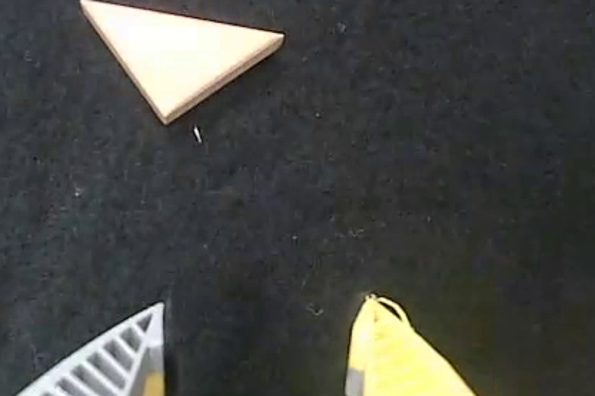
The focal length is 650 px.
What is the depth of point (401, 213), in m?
0.158
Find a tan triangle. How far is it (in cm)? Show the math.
Pixel: (180, 53)
Edge pixels: (163, 121), (182, 16)
Apparent span = sqrt((182 - 163)**2 + (121 - 16)**2) = 107 px
Actual span ~ 2.7 cm
Distance = focal length * actual span / apparent span = 650 * 2.7 / 107 = 16.4 cm
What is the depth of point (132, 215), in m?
0.157
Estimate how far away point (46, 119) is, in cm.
16.1
